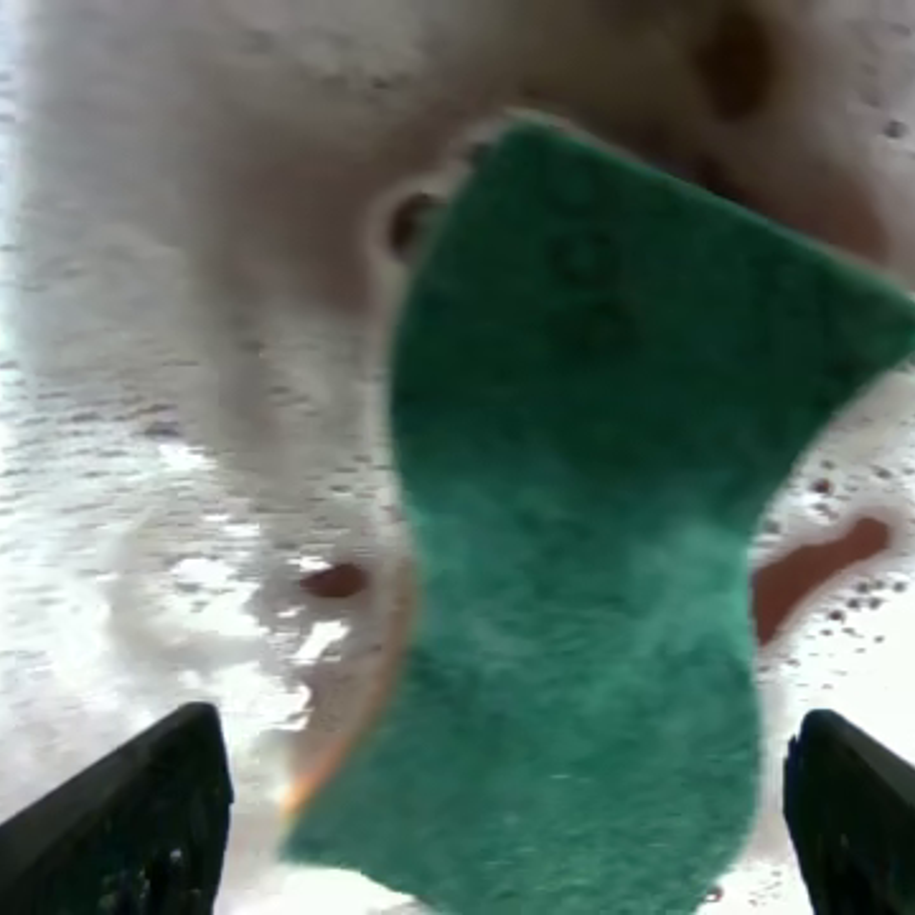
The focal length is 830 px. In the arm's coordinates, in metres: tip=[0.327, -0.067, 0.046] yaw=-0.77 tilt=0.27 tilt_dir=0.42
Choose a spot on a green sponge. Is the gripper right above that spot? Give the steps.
Green sponge: pixel (580, 512)
Going straight down, the gripper lands at: (483, 651)
Error right in the picture ≈ 0.014 m
Error up in the picture ≈ 0.022 m
Picture right, in the arm's axes = (cos(yaw), sin(yaw)) = (cos(-0.77), sin(-0.77)) = (0.718, -0.696)
Picture up, in the arm's axes = (-sin(yaw), cos(yaw)) = (0.696, 0.718)
Move = error right × picture right + error up × picture up = 0.014 × (0.718, -0.696) + 0.022 × (0.696, 0.718) = (0.025, 0.006) m
New position = tip + move = (0.327, -0.067) + (0.025, 0.006) = (0.352, -0.061) m
Length of the move = √(0.025² + 0.006²) = 0.026 m
Lined up (within 0.02 m)? 0.026 ≥ 0.02, so no
